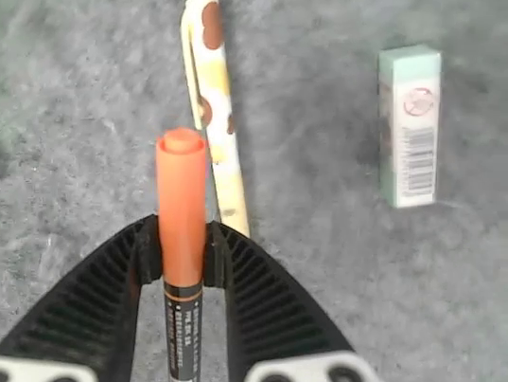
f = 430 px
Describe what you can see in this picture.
A black gripper holds a marker with an orange cap and a dark barrel above a mottled grey surface. Behind it lies a pale yellow pen with brown spots, and to the right is a small white and mint green eraser with a barcode on it.
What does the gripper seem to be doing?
Picking up or moving a marker.
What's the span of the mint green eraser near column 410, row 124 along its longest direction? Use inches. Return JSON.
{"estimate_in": 2.4}
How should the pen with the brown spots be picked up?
Grip it across its narrow barrel.
